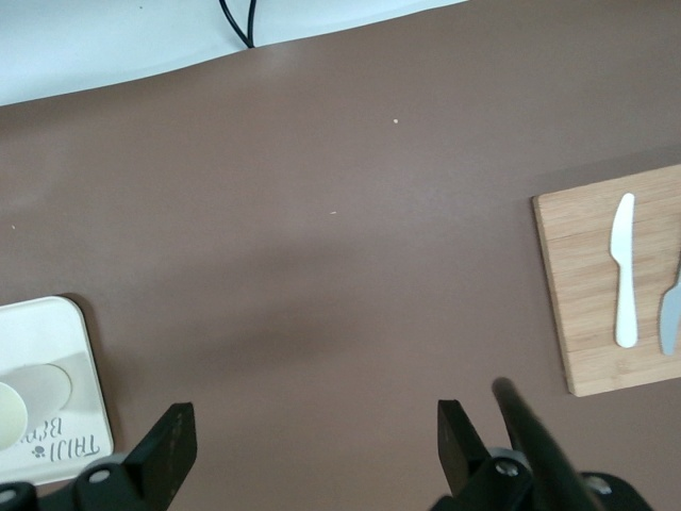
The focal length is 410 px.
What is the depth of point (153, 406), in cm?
49.8
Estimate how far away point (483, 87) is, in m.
0.467
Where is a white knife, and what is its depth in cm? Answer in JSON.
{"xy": [623, 226], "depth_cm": 45.7}
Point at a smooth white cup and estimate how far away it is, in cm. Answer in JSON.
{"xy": [34, 391], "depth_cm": 44.4}
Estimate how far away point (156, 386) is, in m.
0.496
